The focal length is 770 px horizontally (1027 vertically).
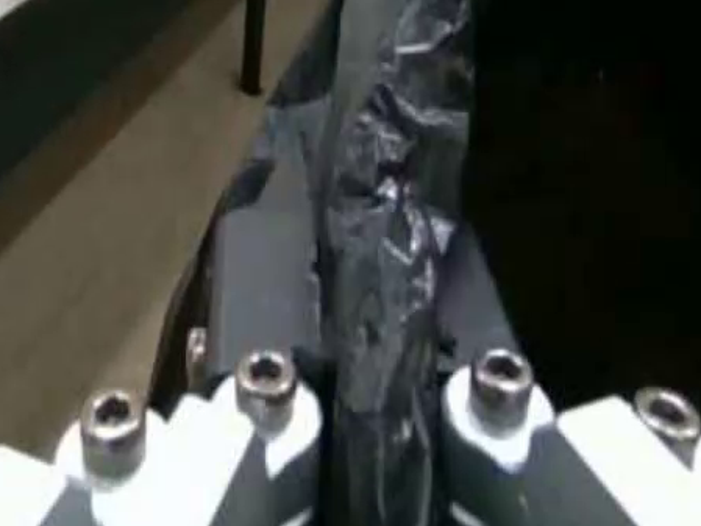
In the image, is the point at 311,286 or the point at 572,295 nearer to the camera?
the point at 311,286

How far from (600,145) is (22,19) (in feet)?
1.18

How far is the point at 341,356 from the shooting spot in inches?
3.92

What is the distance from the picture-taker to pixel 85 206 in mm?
779

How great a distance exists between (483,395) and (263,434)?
2.6cm

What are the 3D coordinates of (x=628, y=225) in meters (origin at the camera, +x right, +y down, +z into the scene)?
(0.083, -0.009, 0.243)

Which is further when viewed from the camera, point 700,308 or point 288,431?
point 700,308

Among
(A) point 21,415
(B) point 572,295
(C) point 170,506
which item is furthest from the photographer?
(A) point 21,415

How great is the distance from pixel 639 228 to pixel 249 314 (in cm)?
17.3

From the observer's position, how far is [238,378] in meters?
0.09

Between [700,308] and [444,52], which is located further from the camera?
[700,308]

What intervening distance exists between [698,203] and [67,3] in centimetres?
39.8

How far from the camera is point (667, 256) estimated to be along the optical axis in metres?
0.25

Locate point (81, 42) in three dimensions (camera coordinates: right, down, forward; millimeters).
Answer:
(-193, -118, 525)

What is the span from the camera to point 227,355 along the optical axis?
99 millimetres

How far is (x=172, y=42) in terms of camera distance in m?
0.99

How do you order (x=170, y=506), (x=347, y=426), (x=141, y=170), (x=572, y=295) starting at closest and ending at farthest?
(x=170, y=506) → (x=347, y=426) → (x=572, y=295) → (x=141, y=170)

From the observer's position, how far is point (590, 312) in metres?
0.24

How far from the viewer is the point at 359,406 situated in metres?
0.10

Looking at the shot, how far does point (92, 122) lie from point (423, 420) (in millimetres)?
836

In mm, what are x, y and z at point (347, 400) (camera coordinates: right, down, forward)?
(-1, 13, 97)

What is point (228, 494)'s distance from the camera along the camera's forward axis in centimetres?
7.9
